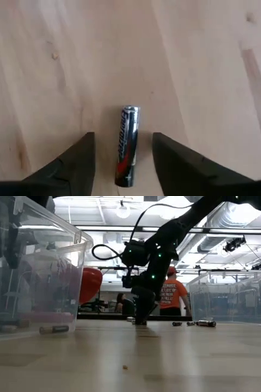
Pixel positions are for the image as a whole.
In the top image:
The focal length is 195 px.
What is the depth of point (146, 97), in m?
0.101
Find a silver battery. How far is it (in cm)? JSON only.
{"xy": [126, 146], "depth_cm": 9.4}
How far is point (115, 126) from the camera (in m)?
0.101
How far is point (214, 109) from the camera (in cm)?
10.3
